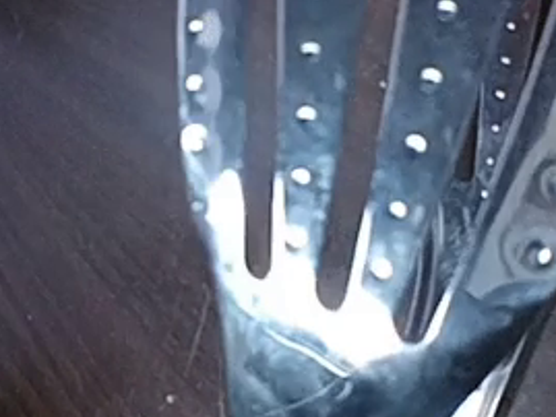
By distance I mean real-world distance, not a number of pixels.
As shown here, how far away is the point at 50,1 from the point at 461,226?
0.231 m

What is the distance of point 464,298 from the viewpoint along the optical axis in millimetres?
64

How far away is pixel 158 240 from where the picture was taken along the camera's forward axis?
0.644 feet

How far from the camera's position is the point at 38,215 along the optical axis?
0.251m

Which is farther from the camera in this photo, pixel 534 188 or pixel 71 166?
pixel 71 166

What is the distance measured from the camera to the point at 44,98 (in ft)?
0.826

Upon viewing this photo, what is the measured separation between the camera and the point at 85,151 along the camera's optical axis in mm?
227

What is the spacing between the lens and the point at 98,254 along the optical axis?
0.220 metres

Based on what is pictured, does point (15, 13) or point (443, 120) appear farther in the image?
point (15, 13)

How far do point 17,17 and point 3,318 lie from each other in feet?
0.417

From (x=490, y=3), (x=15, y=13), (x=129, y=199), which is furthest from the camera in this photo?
(x=15, y=13)

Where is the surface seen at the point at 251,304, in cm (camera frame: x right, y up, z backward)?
(-0.3, -1.0, -6.9)

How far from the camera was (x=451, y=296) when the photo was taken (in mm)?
64

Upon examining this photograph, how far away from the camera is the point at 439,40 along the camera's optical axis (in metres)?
0.059

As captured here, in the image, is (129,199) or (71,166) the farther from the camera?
(71,166)

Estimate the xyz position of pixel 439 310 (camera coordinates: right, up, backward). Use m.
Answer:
(0.015, -0.009, -0.064)

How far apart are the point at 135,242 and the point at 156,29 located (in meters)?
0.063

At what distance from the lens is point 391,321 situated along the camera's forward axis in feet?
0.216

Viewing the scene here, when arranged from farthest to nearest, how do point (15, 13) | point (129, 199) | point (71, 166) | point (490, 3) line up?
point (15, 13) → point (71, 166) → point (129, 199) → point (490, 3)

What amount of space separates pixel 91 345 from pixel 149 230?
50 mm

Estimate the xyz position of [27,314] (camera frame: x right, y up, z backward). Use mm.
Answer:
(-96, -41, -257)

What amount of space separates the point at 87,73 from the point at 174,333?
96 millimetres
